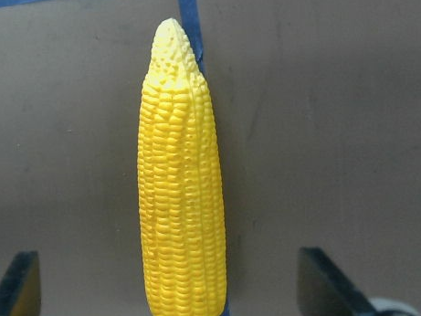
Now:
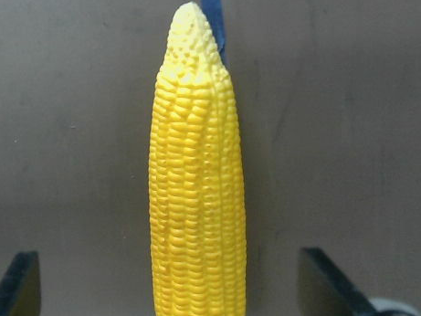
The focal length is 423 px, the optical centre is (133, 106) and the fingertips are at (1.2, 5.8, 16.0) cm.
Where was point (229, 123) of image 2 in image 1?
[206, 123]
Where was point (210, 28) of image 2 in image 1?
[188, 40]
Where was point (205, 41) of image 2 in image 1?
[183, 52]
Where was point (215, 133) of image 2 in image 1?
[193, 132]
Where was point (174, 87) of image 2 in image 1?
[158, 92]
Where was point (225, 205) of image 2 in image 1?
[204, 196]
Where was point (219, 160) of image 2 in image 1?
[198, 156]
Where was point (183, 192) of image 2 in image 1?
[167, 185]
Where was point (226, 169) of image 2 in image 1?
[204, 163]
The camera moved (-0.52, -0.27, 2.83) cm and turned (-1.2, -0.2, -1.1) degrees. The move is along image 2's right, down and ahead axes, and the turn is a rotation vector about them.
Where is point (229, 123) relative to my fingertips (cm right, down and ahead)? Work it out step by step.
Same point in image 1: (206, 123)
Lens distortion: small
Without the rotation = (206, 123) rotated by (1.2, 0.2, 1.1) degrees = (207, 116)
Disparity in x = 207 - 229 = -22 px
Pixels from centre = 207 - 133 = 74 px
Depth = (focal length * move right - pixels from centre * move ahead) / disparity = (423 * (-0.52) - 74 * 2.83) / (-22) = (-219.96 - 209.42) / (-22) = -429.38 / (-22) = 19.5 cm
Right of the camera = (x - centre x) * depth / focal length = (229 - 133) * 19.5 / 423 = 4.4 cm
Down from the camera = (y - centre y) * depth / focal length = (123 - 106) * 19.5 / 423 = 0.8 cm
From the fingertips = (right, down, depth) - fingertips = (4.4, 0.8, 19.5) - (1.2, 5.8, 16.0) = (3.2, -5.0, 3.5) cm
Between the fingers? no
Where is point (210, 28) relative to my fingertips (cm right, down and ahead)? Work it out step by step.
Same point in image 1: (188, 40)
Lens distortion: small
Without the rotation = (188, 40) rotated by (1.2, 0.2, 1.1) degrees = (191, 32)
Disparity in x = 191 - 210 = -19 px
Pixels from centre = 191 - 133 = 58 px
Depth = (focal length * move right - pixels from centre * move ahead) / disparity = (423 * (-0.52) - 58 * 2.83) / (-19) = (-219.96 - 164.14) / (-19) = -384.1 / (-19) = 20.2 cm
Right of the camera = (x - centre x) * depth / focal length = (210 - 133) * 20.2 / 423 = 3.7 cm
Down from the camera = (y - centre y) * depth / focal length = (28 - 106) * 20.2 / 423 = -3.7 cm
From the fingertips = (right, down, depth) - fingertips = (3.7, -3.7, 20.2) - (1.2, 5.8, 16.0) = (2.5, -9.5, 4.2) cm
Between the fingers? no
